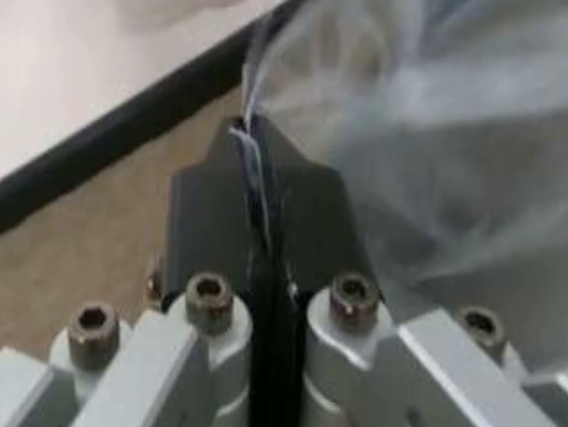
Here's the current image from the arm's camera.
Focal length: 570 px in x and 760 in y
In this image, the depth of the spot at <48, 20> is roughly 14 inches.
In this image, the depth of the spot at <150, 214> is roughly 19 inches.
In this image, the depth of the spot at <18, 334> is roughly 18 inches.
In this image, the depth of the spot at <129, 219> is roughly 19 inches.
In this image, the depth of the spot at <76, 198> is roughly 19 inches.
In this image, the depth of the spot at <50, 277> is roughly 18 inches.
